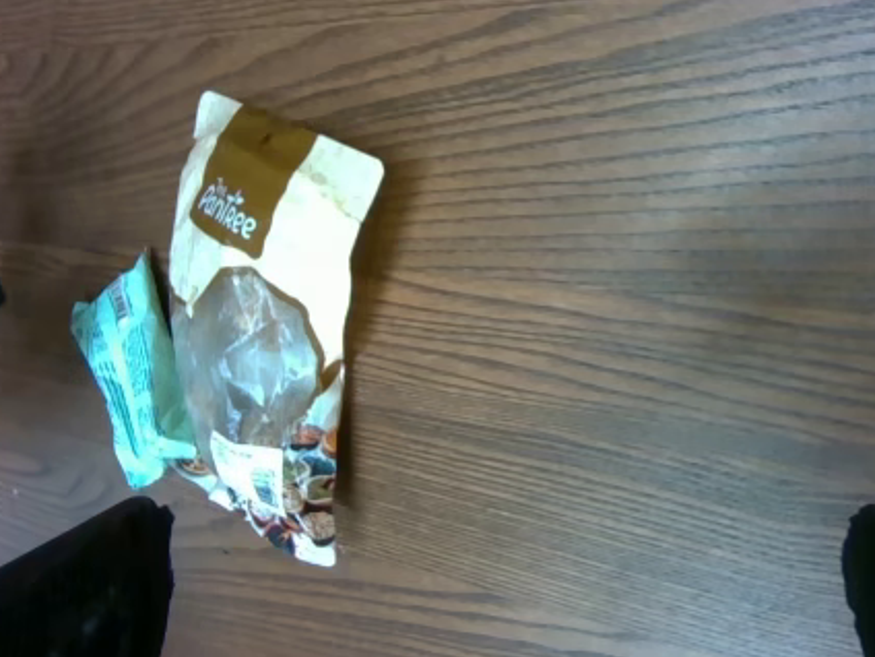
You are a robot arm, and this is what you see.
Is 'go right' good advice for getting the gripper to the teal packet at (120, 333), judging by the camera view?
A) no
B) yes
A
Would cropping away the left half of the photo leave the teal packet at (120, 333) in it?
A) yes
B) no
B
